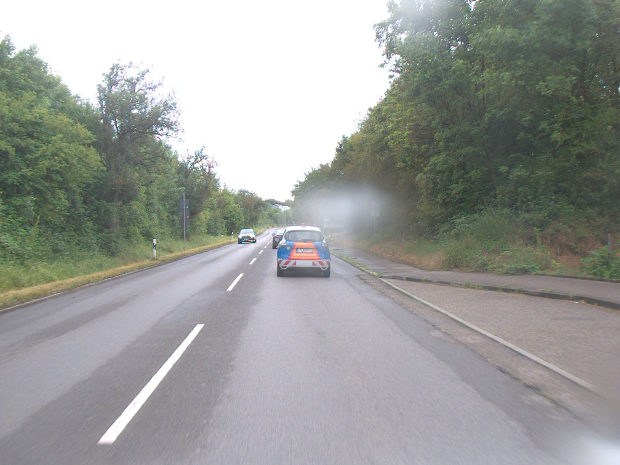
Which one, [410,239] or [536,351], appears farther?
[410,239]

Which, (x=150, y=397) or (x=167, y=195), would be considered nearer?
(x=150, y=397)

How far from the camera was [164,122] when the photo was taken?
32.9 meters

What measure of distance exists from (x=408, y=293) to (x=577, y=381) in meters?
9.40

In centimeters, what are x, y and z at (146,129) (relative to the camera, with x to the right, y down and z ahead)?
(-851, -511, 3509)

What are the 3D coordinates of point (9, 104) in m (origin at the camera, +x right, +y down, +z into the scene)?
(-11.94, -4.82, 26.64)

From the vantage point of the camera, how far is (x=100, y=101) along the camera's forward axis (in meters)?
34.8

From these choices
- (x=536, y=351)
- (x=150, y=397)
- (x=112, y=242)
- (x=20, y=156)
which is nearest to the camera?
(x=150, y=397)

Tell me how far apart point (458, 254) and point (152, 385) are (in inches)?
651

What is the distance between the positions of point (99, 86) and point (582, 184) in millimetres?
21924

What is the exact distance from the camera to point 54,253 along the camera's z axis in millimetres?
26629

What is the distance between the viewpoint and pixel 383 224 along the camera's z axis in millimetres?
49732

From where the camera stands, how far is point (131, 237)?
42.6 m

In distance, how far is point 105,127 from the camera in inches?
1363

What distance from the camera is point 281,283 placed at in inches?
738

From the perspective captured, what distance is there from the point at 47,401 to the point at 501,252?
1657cm

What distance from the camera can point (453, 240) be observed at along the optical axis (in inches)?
904

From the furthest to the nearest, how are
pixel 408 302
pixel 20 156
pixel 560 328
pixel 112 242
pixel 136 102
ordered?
pixel 112 242 → pixel 136 102 → pixel 20 156 → pixel 408 302 → pixel 560 328

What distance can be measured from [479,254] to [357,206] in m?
37.9

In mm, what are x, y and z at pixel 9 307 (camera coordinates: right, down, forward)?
(-6146, 1466, 13763)

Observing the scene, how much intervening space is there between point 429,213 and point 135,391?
23.1 m

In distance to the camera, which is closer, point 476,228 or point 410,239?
point 476,228

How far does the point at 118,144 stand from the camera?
34076 mm
